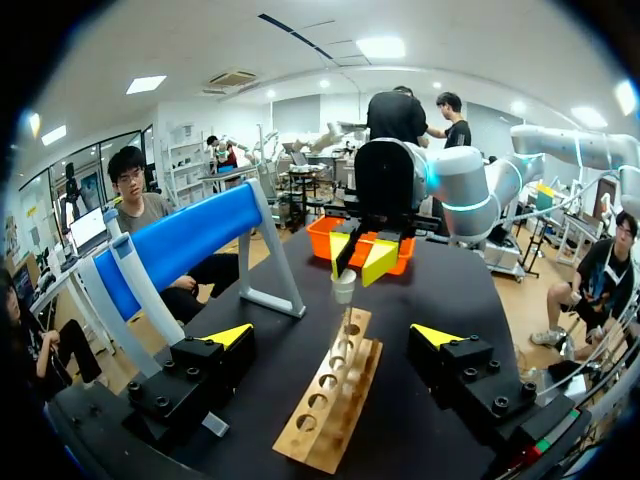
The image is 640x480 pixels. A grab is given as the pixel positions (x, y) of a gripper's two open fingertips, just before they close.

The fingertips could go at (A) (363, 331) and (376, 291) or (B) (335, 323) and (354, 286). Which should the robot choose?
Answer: B

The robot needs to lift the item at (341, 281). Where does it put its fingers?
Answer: [[319, 301], [365, 303]]

